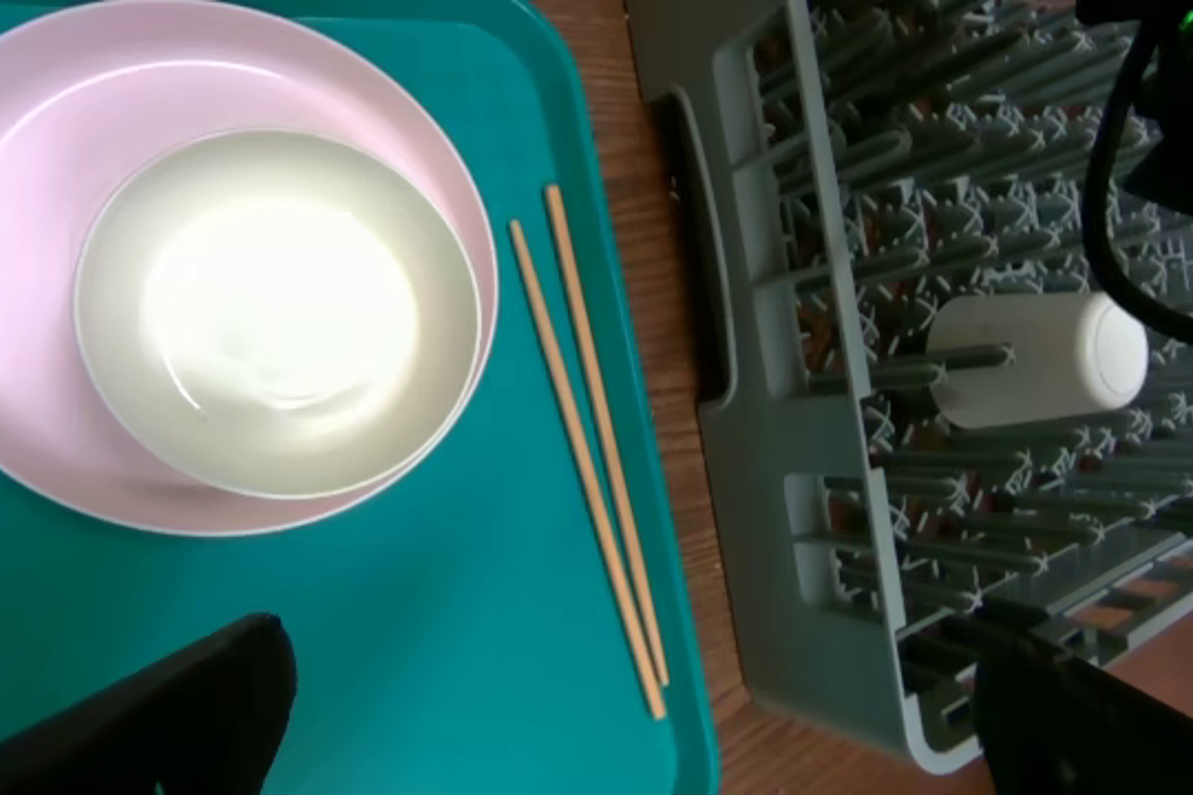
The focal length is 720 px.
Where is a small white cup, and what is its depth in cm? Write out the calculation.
Location: (1043, 361)
Endpoints: (1032, 294), (1044, 421)
Size in pixels = √((1044 − 1032)² + (421 − 294)²) = 128 px
True size ≈ 6.6 cm
Distance from the camera = focal length × true size ÷ size in pixels = 720 × 6.6 ÷ 128 = 37.1 cm
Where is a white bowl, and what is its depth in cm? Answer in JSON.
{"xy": [279, 310], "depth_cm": 26.6}
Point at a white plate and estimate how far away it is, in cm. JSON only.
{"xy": [16, 263], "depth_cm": 22.8}
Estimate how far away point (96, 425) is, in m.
0.237
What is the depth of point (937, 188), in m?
0.441
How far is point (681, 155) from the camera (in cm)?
36.4
